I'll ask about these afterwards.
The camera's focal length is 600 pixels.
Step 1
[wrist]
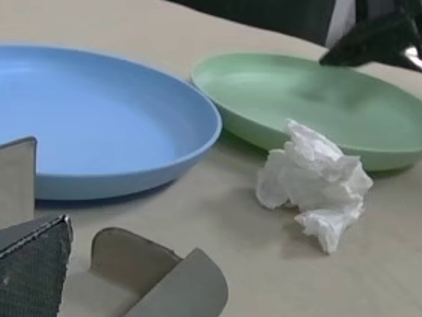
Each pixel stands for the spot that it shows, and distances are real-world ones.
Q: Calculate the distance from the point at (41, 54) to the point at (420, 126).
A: A string stretched from the point at (41, 54) to the point at (420, 126) would measure 282 mm.
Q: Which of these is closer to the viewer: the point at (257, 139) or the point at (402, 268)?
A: Measured from the camera, the closer of the point at (257, 139) and the point at (402, 268) is the point at (402, 268).
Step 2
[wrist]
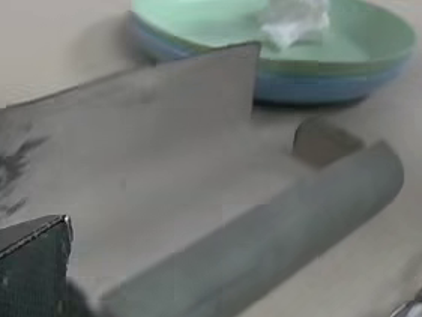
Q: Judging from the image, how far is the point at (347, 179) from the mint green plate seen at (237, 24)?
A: A string stretched from the point at (347, 179) to the mint green plate seen at (237, 24) would measure 229 mm.
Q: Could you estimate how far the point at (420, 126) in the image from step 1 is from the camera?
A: Looking through the camera, the point at (420, 126) in the image from step 1 is about 431 mm away.
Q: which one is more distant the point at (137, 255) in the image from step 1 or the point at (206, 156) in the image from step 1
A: Between the point at (137, 255) in the image from step 1 and the point at (206, 156) in the image from step 1, the greater distance from the camera belongs to the point at (206, 156) in the image from step 1.
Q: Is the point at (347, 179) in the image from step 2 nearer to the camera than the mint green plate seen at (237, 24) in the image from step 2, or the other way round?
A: Comparing the mint green plate seen at (237, 24) in the image from step 2 with the point at (347, 179) in the image from step 2, the nearer to the camera is the point at (347, 179) in the image from step 2.
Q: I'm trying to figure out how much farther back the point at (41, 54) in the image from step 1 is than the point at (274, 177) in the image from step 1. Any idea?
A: The point at (41, 54) in the image from step 1 is farther from the camera than the point at (274, 177) in the image from step 1 by 118 mm.
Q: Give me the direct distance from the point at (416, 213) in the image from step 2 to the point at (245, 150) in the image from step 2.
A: The point at (416, 213) in the image from step 2 and the point at (245, 150) in the image from step 2 sit about 86 mm from each other.
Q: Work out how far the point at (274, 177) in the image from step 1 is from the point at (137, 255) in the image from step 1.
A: The point at (274, 177) in the image from step 1 and the point at (137, 255) in the image from step 1 are 114 mm apart.
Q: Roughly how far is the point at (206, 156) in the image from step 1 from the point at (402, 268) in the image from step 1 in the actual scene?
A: The straight-line distance between the point at (206, 156) in the image from step 1 and the point at (402, 268) in the image from step 1 is 134 mm.
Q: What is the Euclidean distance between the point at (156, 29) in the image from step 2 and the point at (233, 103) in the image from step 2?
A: Taking depth into account, the point at (156, 29) in the image from step 2 and the point at (233, 103) in the image from step 2 are 92 mm apart.
